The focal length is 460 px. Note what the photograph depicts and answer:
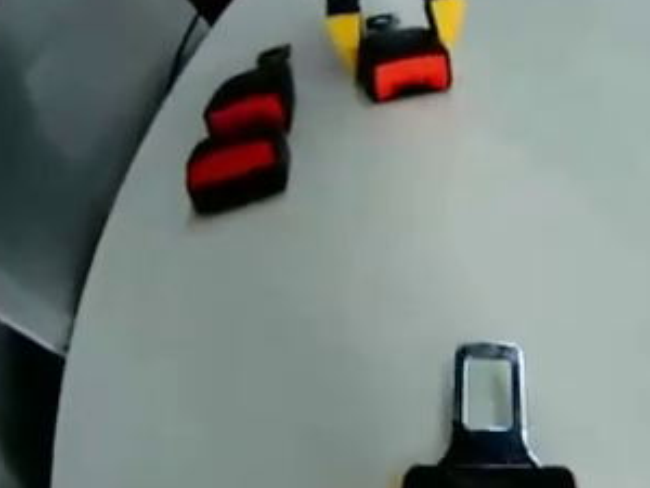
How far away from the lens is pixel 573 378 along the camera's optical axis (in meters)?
0.133

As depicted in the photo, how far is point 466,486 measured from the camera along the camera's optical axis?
0.100 m

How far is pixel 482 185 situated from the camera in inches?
8.12

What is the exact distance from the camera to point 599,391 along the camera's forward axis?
12.7 centimetres

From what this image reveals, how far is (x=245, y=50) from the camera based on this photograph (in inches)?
15.89

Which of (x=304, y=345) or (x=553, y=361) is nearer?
(x=553, y=361)

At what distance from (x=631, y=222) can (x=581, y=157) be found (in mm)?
50

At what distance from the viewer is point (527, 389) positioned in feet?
0.445

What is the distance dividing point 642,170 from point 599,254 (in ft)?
0.235

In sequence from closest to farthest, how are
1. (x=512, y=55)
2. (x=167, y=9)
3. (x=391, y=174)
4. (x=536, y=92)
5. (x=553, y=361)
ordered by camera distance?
(x=553, y=361), (x=391, y=174), (x=536, y=92), (x=512, y=55), (x=167, y=9)

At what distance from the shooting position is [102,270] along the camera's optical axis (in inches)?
9.41

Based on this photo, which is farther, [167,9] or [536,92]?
[167,9]

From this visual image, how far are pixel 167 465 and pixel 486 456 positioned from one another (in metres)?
0.117

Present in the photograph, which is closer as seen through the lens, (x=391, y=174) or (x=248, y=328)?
(x=248, y=328)

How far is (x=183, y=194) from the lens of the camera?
0.262 metres

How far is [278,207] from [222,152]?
0.040 m

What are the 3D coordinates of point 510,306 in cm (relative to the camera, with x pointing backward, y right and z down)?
(-15.9, 6.8, 2.3)

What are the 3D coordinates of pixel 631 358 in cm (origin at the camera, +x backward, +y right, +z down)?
(-13.1, 10.7, 3.9)

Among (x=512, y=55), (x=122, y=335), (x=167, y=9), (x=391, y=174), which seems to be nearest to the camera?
(x=122, y=335)

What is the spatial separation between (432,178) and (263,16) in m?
0.375

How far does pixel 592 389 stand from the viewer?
0.128m

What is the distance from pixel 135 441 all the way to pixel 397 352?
0.113 metres

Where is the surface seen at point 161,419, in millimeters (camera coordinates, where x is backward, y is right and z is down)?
(-166, -69, 64)
